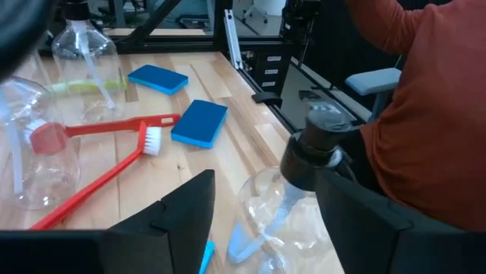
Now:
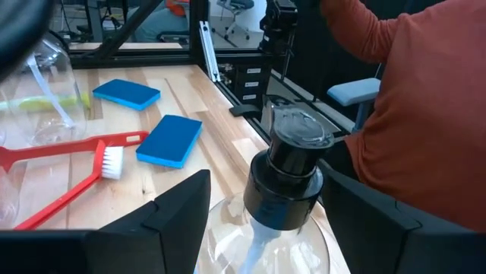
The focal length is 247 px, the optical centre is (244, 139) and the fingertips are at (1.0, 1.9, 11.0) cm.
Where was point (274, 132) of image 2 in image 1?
[307, 119]
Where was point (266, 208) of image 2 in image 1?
[298, 174]
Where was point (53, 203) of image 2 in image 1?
[105, 174]
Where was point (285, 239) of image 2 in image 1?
[308, 198]
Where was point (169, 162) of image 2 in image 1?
[200, 142]
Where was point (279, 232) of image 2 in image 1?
[305, 194]
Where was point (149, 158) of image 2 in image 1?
[182, 138]
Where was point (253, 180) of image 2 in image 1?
[289, 153]
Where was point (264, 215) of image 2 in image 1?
[297, 179]
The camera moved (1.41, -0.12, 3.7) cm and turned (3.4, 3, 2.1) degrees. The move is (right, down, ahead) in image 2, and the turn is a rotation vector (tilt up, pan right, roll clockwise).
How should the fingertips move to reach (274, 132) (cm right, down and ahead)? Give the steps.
Match in image 1: (307, 119)
Lens distortion: small
Corrected for the turn = (307, 119) rotated by (-3.4, -3, -2.1) degrees = (293, 132)
Shift in x = 293 - 274 = 19 px
Pixels from centre = 293 - 244 = 49 px
Depth = (focal length * move right - pixels from centre * move ahead) / shift = (247 * 1.41 - 49 * 3.7) / 19 = (348.27 - 181.3) / 19 = 166.97 / 19 = 8.8 cm
Right of the camera = (x - centre x) * depth / focal length = (274 - 244) * 8.8 / 247 = 1.1 cm
Down from the camera = (y - centre y) * depth / focal length = (132 - 139) * 8.8 / 247 = -0.2 cm
From the fingertips = (right, down, depth) - fingertips = (1.1, -0.2, 8.8) - (1.0, 1.9, 11.0) = (0.1, -2.1, -2.2) cm
If I closed now, would that point be between the fingertips? no
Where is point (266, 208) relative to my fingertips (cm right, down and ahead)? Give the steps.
Match in image 1: (298, 174)
Lens distortion: small
Corrected for the turn = (298, 174) rotated by (-3.4, -3, -2.1) degrees = (287, 187)
Shift in x = 287 - 266 = 21 px
Pixels from centre = 287 - 244 = 43 px
Depth = (focal length * move right - pixels from centre * move ahead) / shift = (247 * 1.41 - 43 * 3.7) / 21 = (348.27 - 159.1) / 21 = 189.17 / 21 = 9.0 cm
Right of the camera = (x - centre x) * depth / focal length = (266 - 244) * 9.0 / 247 = 0.8 cm
Down from the camera = (y - centre y) * depth / focal length = (208 - 139) * 9.0 / 247 = 2.5 cm
From the fingertips = (right, down, depth) - fingertips = (0.8, 2.5, 9.0) - (1.0, 1.9, 11.0) = (-0.2, 0.6, -2.0) cm
If I closed now, would that point be between the fingertips? yes
